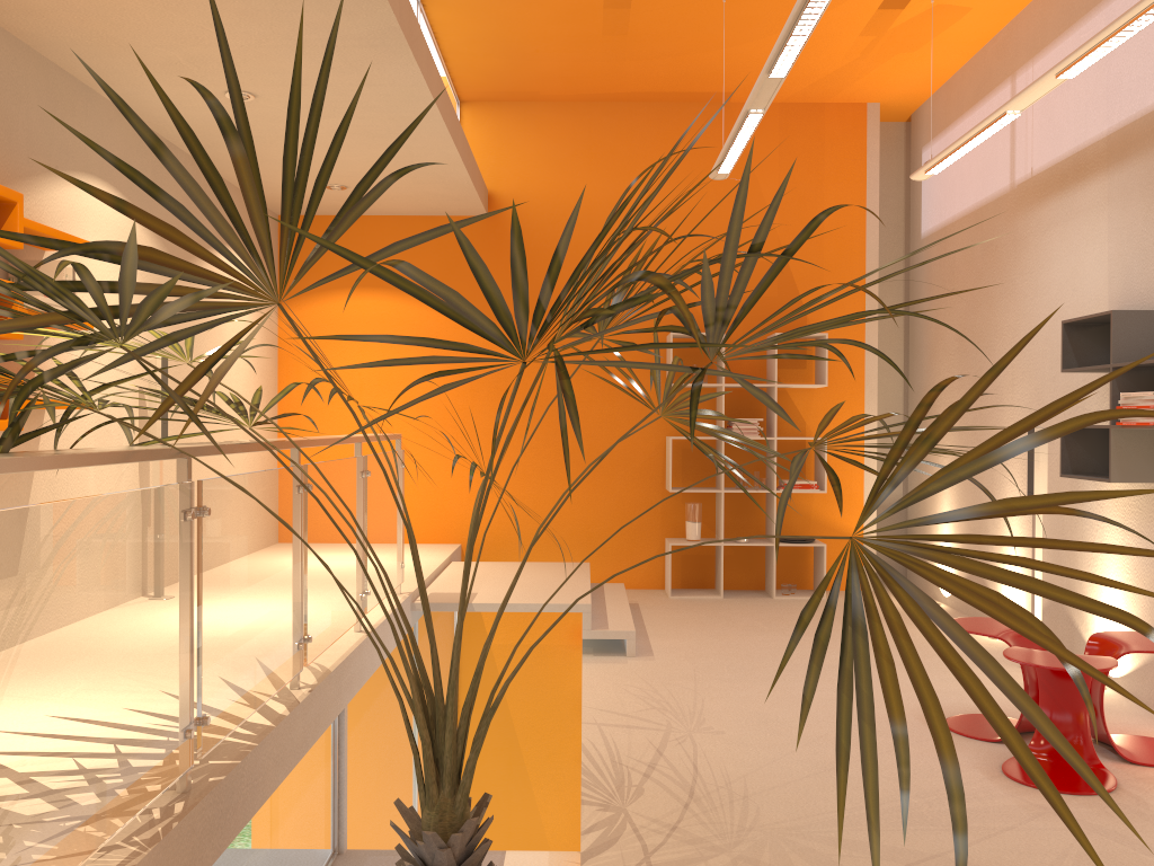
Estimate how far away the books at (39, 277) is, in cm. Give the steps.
Endpoints: (7, 288), (70, 280)
Actual size ≈ 26.4 cm
Size in the image = √((70 - 7)² + (288 - 280)²) = 64 px
Focal length ≈ 1000 px
Depth = focal length · actual size / size in the image = 1000 · 26.4 / 64 = 412.5 cm
